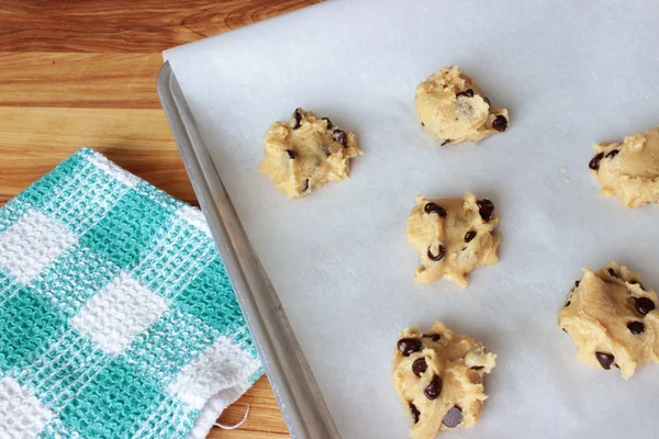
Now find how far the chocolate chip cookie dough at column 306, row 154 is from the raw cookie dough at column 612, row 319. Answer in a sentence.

The Euclidean distance from the raw cookie dough at column 612, row 319 to the chocolate chip cookie dough at column 306, row 154 measures 146 mm.

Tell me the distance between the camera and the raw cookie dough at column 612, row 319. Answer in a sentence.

The camera is separated from the raw cookie dough at column 612, row 319 by 412 mm.

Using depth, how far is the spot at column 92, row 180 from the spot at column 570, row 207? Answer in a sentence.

The distance of the spot at column 92, row 180 from the spot at column 570, row 207 is about 217 mm.

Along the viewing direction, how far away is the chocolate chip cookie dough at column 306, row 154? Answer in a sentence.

The chocolate chip cookie dough at column 306, row 154 appears at a camera distance of 453 mm.

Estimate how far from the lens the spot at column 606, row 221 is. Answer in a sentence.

The distance from the camera to the spot at column 606, row 221 is 445 mm.

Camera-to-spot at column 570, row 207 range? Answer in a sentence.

The depth at the spot at column 570, row 207 is 448 mm.

